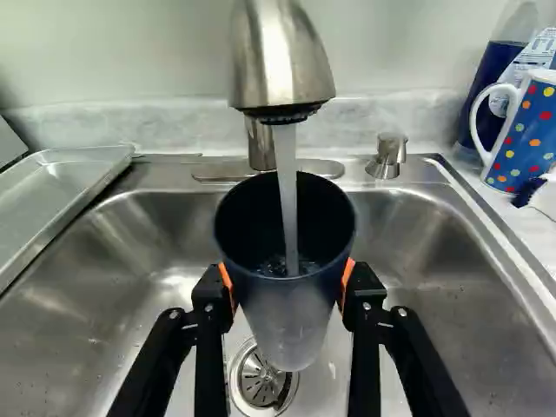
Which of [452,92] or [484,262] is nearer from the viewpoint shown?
[484,262]

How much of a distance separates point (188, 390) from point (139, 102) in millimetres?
497

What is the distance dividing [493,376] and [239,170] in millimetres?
413

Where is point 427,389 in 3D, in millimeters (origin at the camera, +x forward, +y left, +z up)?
(83, -58, -71)

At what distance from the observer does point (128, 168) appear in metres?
0.387

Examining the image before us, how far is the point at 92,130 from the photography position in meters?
0.401

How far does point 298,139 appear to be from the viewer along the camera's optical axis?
1.295ft

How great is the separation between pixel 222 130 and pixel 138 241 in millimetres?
255

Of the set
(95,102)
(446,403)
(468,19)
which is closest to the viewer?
(446,403)

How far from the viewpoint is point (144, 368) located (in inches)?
3.59

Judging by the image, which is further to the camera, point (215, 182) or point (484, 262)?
point (215, 182)

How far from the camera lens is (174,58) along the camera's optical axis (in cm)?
34.0

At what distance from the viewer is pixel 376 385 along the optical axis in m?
0.085

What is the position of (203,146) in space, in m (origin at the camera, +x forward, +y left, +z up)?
(0.413, 0.163, 0.141)

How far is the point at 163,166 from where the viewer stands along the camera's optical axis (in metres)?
0.389

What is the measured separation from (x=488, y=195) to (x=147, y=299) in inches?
23.69

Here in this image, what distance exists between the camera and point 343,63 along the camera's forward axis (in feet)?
1.106
